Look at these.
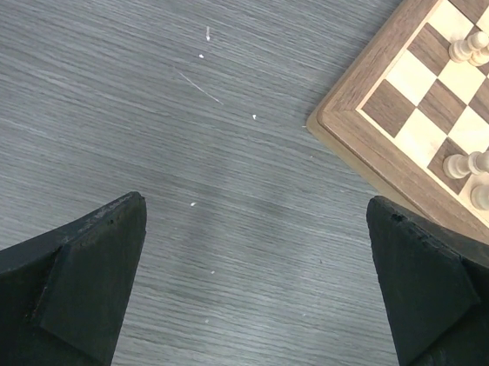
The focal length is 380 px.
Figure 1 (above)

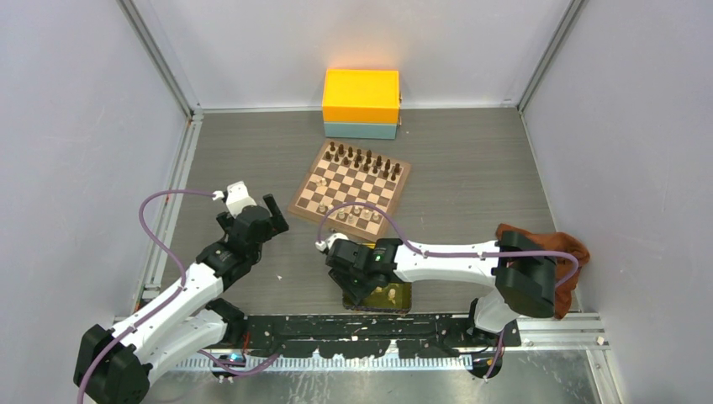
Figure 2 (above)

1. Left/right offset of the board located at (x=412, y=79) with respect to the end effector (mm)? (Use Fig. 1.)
right 110 mm
